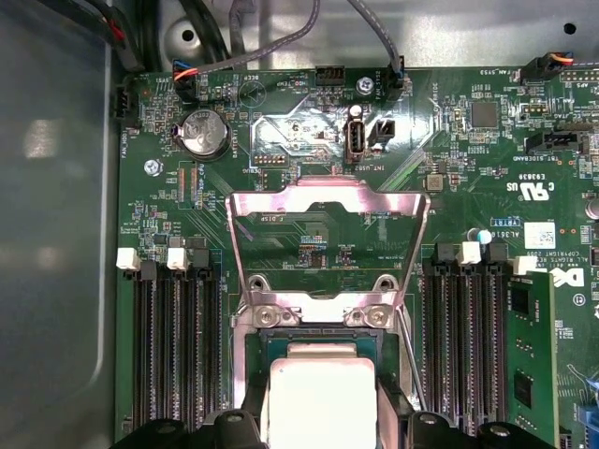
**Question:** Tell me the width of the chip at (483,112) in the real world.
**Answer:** About 1.1 centimetres.

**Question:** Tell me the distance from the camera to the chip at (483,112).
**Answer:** Estimated at 16.1 centimetres.

